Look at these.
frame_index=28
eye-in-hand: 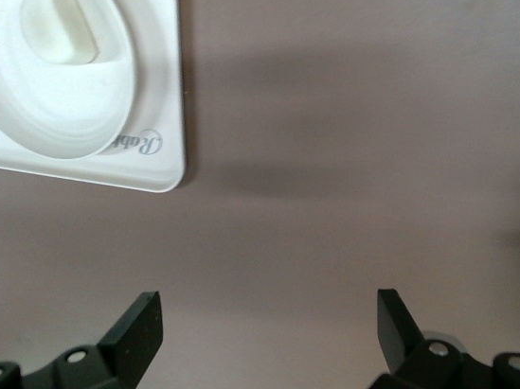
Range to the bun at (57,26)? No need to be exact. 0.31 m.
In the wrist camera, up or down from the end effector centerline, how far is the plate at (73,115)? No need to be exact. Up: 0.08 m.
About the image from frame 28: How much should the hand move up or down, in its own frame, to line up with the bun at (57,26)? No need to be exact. Up: 0.16 m.
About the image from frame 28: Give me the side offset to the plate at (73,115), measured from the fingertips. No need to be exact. Left: 0.21 m.
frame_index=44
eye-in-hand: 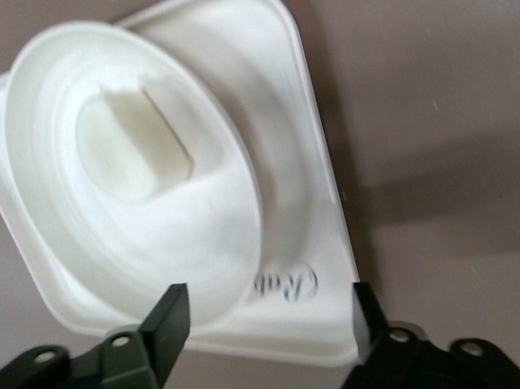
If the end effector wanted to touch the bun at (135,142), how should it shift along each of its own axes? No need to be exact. Left: 0.07 m, up: 0.07 m, forward: 0.04 m.
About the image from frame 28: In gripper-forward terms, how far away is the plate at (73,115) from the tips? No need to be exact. 0.22 m.
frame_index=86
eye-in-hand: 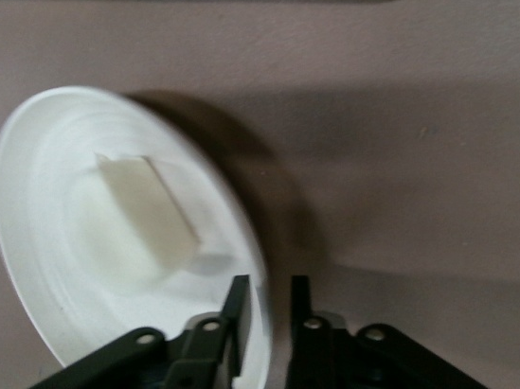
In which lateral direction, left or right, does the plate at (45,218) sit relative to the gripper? Left.
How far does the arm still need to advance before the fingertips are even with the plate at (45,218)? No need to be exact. 0.07 m.
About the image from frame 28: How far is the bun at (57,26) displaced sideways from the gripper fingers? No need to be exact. Left: 0.19 m.
